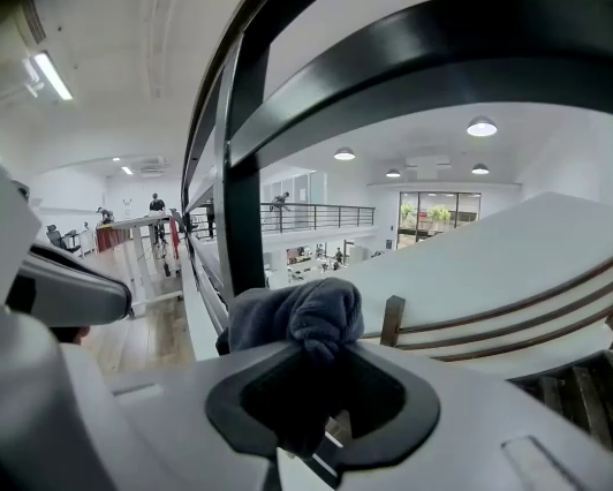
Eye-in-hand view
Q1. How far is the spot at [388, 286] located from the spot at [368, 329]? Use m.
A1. approximately 0.619 m

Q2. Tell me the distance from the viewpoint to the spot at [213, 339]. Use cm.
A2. approximately 78.3 cm

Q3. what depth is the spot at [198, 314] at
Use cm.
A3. approximately 101.3 cm

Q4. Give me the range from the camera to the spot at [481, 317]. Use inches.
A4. approximately 34.3 in

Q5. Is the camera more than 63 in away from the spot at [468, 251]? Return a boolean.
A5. false

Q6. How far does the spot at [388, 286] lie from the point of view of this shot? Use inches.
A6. approximately 61.5 in

